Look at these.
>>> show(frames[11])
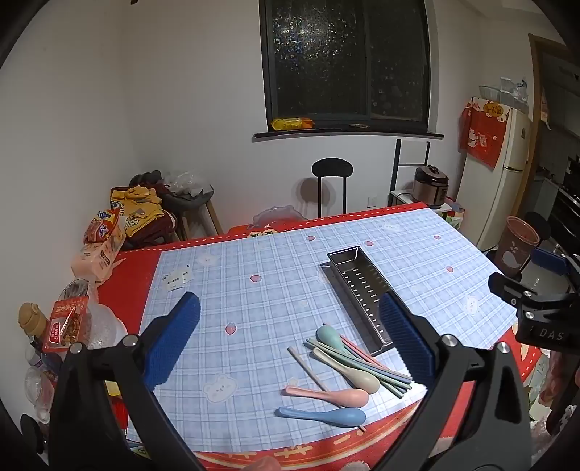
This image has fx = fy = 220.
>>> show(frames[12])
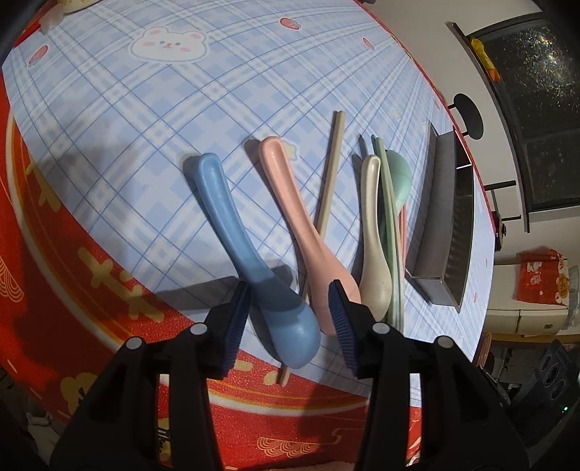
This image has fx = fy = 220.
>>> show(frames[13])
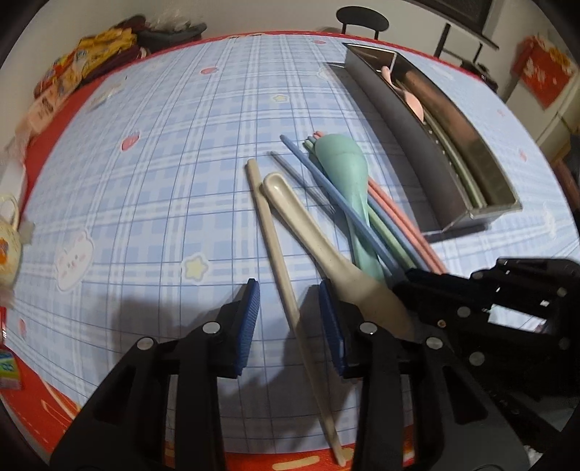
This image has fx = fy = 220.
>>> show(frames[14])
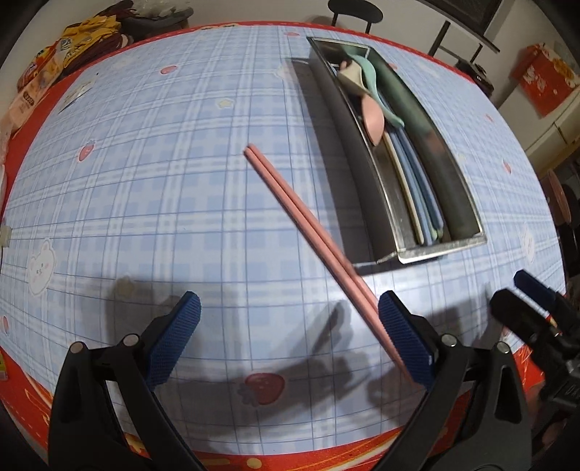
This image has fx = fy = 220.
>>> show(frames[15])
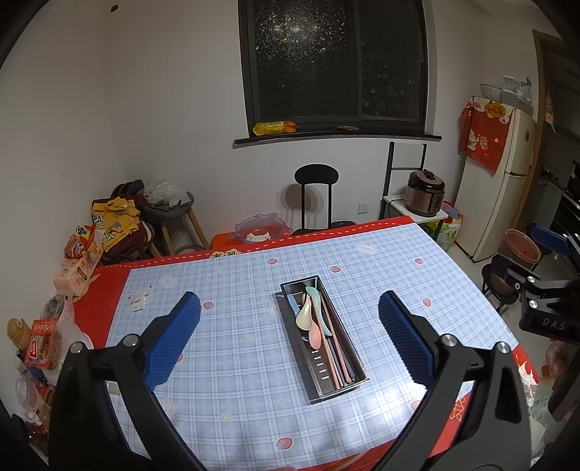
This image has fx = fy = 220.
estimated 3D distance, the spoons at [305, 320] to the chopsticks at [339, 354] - 4 inches.
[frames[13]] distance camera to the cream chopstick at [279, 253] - 5 inches.
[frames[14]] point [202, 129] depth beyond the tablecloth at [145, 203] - 1 inch.
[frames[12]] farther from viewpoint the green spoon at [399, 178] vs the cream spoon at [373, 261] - The green spoon.
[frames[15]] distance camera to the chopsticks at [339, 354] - 15 inches.
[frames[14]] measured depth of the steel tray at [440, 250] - 5 inches.
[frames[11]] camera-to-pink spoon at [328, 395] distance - 12 inches.
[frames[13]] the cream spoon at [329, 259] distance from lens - 5 inches.
